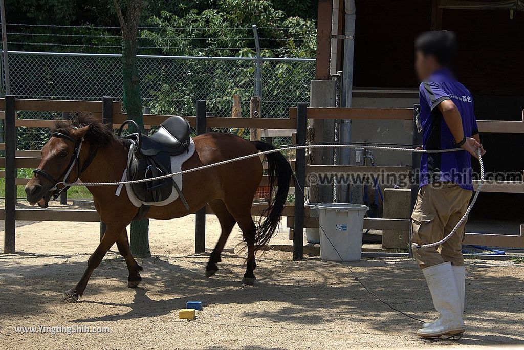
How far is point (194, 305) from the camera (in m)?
9.352
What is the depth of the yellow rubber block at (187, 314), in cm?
873.4
